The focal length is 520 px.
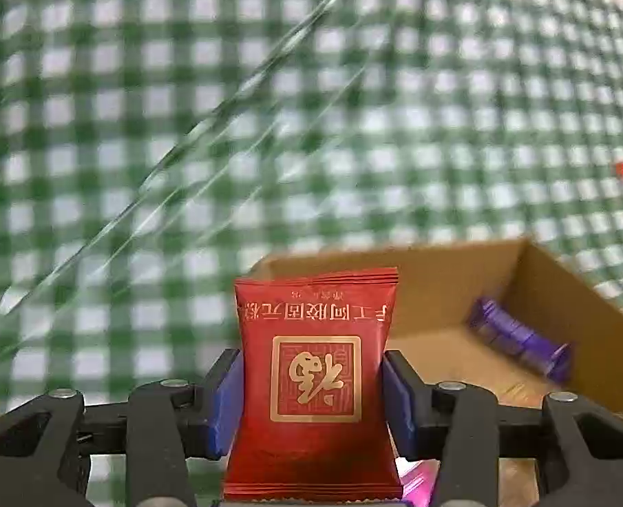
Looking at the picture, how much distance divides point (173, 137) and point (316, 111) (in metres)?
0.186

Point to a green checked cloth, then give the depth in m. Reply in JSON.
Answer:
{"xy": [193, 109], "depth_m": 0.598}

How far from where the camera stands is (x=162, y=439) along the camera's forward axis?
0.255 feet

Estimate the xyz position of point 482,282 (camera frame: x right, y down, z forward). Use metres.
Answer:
(0.173, 0.030, 0.496)

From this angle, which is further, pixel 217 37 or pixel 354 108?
pixel 354 108

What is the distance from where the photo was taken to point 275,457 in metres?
0.141

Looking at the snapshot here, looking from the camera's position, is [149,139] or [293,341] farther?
[149,139]

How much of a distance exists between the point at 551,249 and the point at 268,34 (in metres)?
0.494

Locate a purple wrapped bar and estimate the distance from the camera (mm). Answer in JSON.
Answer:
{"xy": [520, 339], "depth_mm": 456}

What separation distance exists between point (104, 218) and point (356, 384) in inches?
19.76

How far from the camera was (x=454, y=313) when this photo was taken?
1.663 ft

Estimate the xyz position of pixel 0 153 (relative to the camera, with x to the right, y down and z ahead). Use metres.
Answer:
(-0.362, -0.113, 0.507)

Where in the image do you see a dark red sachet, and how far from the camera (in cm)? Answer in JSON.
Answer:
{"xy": [314, 388], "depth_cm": 14.5}

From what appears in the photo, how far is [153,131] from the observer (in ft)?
1.923

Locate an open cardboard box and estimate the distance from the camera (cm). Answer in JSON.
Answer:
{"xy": [592, 302], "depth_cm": 40.8}

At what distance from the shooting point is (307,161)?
63.5cm

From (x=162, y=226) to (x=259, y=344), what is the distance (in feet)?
1.441

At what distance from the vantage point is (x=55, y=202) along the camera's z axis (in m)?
0.550

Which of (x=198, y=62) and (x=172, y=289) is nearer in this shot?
(x=172, y=289)

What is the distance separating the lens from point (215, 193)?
0.590 meters

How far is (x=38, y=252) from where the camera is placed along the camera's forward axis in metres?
0.546
